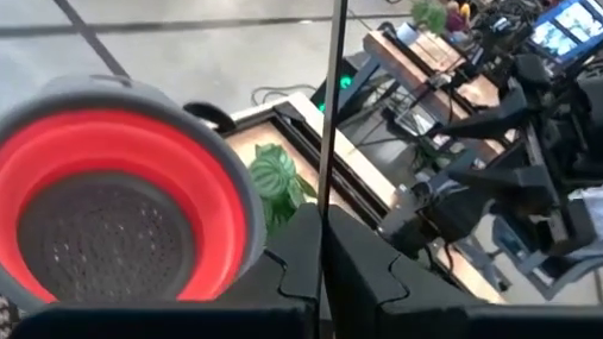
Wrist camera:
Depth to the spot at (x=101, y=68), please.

That's 1.827 metres.

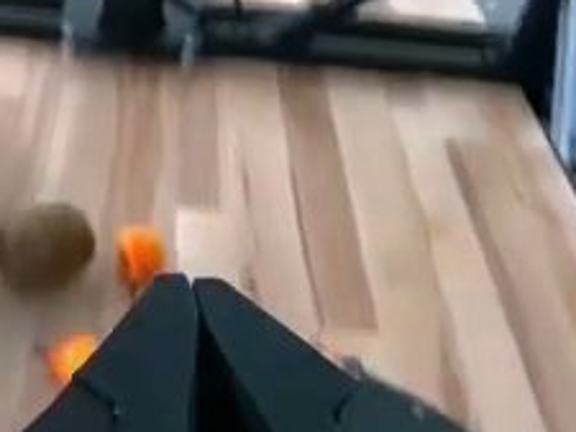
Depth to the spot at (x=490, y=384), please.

That's 0.546 metres.

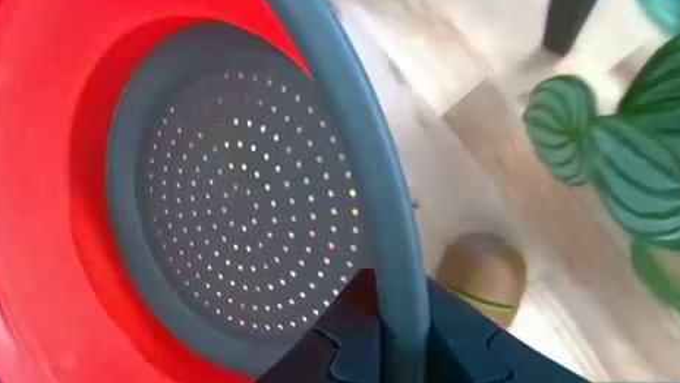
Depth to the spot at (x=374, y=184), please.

That's 0.076 metres.

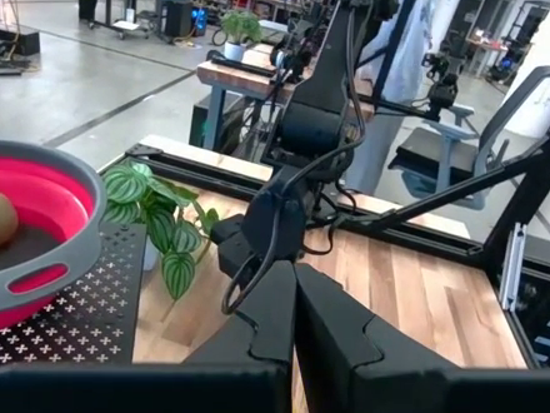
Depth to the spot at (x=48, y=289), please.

That's 0.226 metres.

